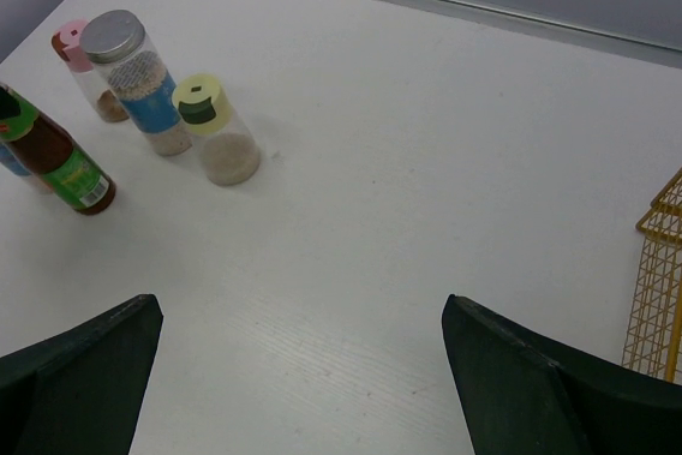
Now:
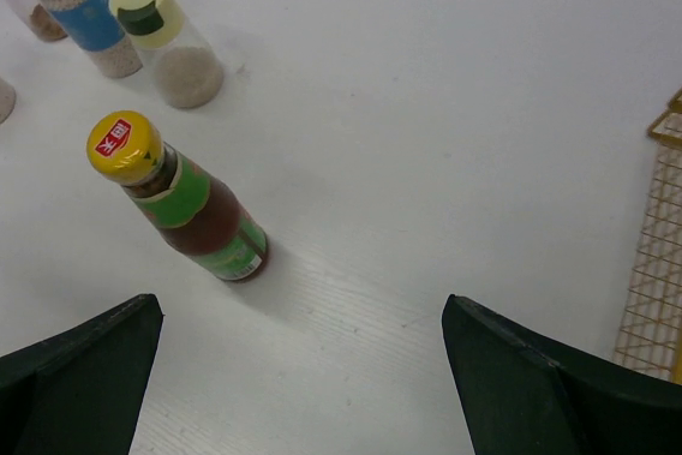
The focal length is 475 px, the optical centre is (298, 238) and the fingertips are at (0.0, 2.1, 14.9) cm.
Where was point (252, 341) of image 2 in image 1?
[271, 399]
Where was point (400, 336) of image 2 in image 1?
[410, 402]
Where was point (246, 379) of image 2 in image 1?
[264, 436]
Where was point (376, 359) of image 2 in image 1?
[387, 423]
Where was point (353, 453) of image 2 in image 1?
out of view
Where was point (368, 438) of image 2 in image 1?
out of view
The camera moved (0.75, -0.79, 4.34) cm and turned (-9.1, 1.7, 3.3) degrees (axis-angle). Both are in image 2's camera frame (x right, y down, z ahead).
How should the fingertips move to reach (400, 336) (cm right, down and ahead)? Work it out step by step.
Match in image 1: (410, 402)
Lens distortion: small
With the camera's turn undone = (410, 402) rotated by (9.1, -1.7, -3.3) degrees = (398, 315)
Disparity in y = 315 - 336 = -21 px
Pixels from centre = 315 - 238 = 77 px
Depth = (focal length × move down - pixels from centre × move ahead) / disparity = (475 × (-0.79) - 77 × 4.34) / (-21) = (-375.25 - 334.18) / (-21) = -709.43 / (-21) = 33.8 cm
Right of the camera = (x - centre x) × depth / focal length = (400 - 298) × 33.8 / 475 = 7.3 cm
Down from the camera = (y - centre y) × depth / focal length = (336 - 238) × 33.8 / 475 = 7.0 cm
Offset = (right, down, depth) - fingertips = (7.3, 7.0, 33.8) - (0.0, 2.1, 14.9) = (7.3, 4.9, 18.9) cm
Is that point where the fingertips would close? no
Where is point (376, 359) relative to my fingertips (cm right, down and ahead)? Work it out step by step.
Match in image 1: (387, 423)
Lens distortion: small
With the camera's turn undone = (387, 423) rotated by (9.1, -1.7, -3.3) degrees = (377, 335)
Disparity in y = 335 - 359 = -24 px
Pixels from centre = 335 - 238 = 97 px
Depth = (focal length × move down - pixels from centre × move ahead) / disparity = (475 × (-0.79) - 97 × 4.34) / (-24) = (-375.25 - 420.98) / (-24) = -796.23 / (-24) = 33.2 cm
Right of the camera = (x - centre x) × depth / focal length = (376 - 298) × 33.2 / 475 = 5.5 cm
Down from the camera = (y - centre y) × depth / focal length = (359 - 238) × 33.2 / 475 = 8.5 cm
Offset = (right, down, depth) - fingertips = (5.5, 8.5, 33.2) - (0.0, 2.1, 14.9) = (5.5, 6.4, 18.3) cm
Is that point where the fingertips would close? no
